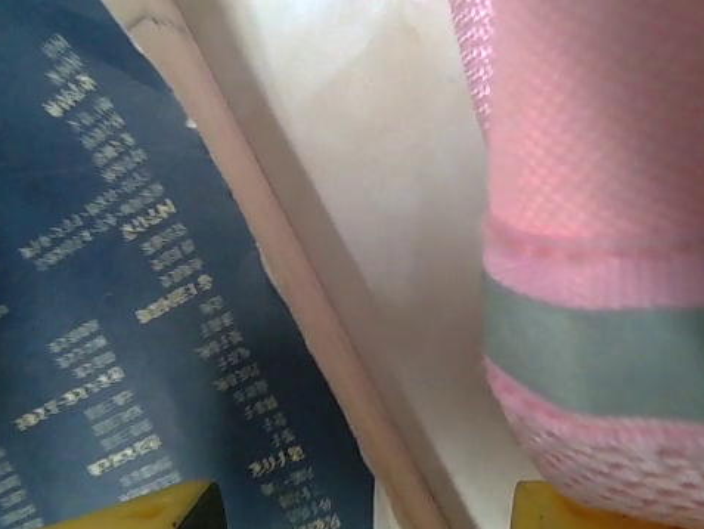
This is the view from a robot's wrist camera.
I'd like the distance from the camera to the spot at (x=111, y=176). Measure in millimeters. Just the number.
96

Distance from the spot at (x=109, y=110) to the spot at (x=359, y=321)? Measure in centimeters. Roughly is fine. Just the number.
5

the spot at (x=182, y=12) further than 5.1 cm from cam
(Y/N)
Y

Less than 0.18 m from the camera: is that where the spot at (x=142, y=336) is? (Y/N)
Y

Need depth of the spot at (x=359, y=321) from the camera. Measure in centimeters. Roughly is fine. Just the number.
11

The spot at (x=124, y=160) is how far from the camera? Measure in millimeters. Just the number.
95

